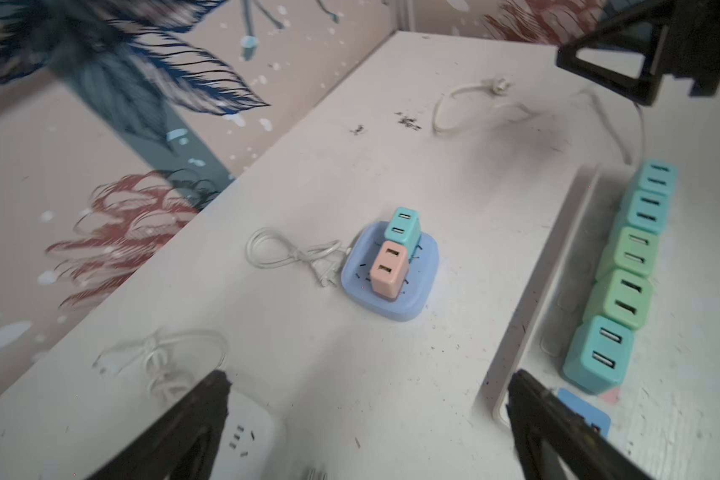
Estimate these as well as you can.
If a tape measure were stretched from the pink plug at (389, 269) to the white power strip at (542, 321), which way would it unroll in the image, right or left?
Right.
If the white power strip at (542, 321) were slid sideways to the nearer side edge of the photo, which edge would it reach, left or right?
Right.
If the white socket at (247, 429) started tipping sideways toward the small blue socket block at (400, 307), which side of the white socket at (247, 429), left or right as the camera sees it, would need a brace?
Right.
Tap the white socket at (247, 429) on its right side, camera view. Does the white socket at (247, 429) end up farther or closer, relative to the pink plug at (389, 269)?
Farther.
